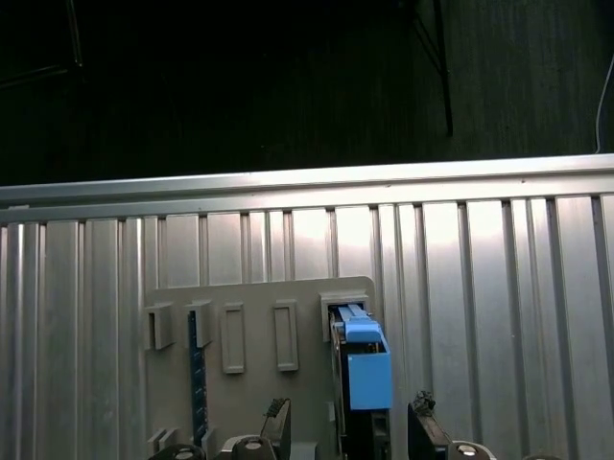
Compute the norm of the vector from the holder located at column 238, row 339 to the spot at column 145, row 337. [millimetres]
Roughly 77 millimeters
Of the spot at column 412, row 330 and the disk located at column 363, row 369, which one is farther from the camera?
The spot at column 412, row 330
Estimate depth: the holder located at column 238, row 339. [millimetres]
Roughly 328 millimeters
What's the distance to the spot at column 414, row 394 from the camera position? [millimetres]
Roughly 338 millimeters
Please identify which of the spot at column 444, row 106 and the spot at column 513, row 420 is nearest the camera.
The spot at column 513, row 420
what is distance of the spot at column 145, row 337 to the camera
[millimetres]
Roughly 315 millimeters
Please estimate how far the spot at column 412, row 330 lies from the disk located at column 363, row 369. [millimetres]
Roughly 171 millimeters
